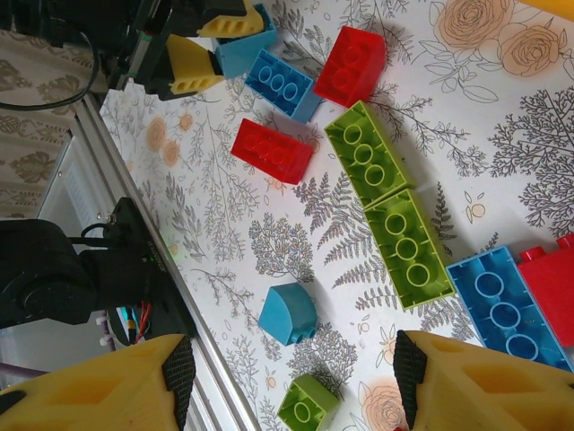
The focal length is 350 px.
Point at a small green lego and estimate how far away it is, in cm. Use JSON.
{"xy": [305, 409], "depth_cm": 24.5}
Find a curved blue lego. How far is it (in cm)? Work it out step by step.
Position in the image: (289, 313)
Opposite edges: (280, 284), (293, 343)
Span in pixels = √((293 - 280)² + (343 - 284)²) = 60 px
Real span ≈ 4.1 cm
Distance = focal length · real span / span in pixels = 350 · 4.1 / 60 = 23.9 cm
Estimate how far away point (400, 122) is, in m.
0.23
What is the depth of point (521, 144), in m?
0.19
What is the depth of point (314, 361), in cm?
26.2
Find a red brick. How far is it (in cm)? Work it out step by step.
Position in the image: (271, 150)
Opposite edges: (263, 172), (280, 132)
Span in pixels = √((280 - 263)² + (172 - 132)²) = 43 px
Real span ≈ 3.3 cm
Distance = focal length · real span / span in pixels = 350 · 3.3 / 43 = 26.9 cm
